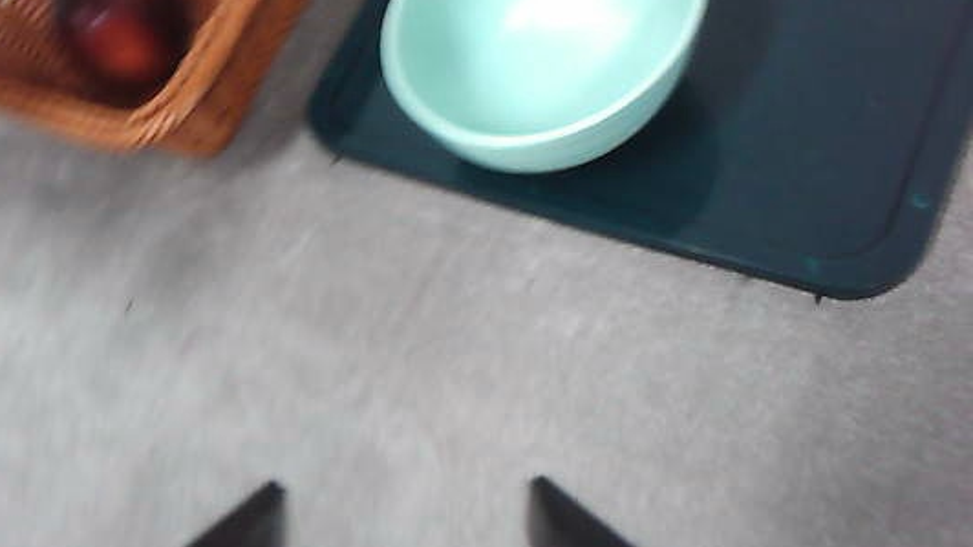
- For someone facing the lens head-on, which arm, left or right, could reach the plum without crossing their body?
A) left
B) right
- B) right
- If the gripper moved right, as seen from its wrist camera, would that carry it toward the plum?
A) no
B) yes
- A) no
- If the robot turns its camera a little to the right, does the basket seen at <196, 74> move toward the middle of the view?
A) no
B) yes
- A) no
